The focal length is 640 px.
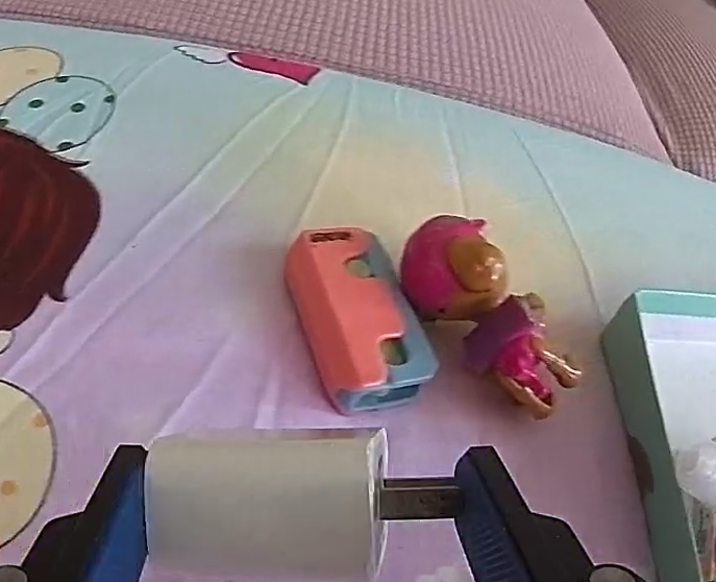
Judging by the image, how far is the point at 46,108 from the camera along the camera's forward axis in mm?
275

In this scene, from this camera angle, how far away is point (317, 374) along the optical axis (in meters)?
0.22

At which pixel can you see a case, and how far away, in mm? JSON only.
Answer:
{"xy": [356, 320], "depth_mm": 218}

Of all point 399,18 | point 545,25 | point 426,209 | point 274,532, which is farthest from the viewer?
point 545,25

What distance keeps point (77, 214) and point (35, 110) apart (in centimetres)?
7.9

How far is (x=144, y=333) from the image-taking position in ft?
0.70

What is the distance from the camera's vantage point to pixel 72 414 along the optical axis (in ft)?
0.62

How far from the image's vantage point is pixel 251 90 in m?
0.32

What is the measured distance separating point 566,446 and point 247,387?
0.390ft

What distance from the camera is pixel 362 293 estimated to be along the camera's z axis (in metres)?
0.23

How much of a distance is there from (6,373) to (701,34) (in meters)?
0.70

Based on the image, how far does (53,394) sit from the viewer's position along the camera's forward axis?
0.19 meters

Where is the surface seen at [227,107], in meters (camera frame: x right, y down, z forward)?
(-0.063, -0.090, 0.301)

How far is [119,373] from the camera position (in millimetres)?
202

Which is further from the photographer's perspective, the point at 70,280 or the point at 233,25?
the point at 233,25

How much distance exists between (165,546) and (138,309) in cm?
12.7

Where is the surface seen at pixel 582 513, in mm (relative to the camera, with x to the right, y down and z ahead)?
(81, 79, 210)

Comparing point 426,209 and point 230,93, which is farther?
point 230,93

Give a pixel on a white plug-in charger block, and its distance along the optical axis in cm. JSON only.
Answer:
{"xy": [265, 503], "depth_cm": 11.2}
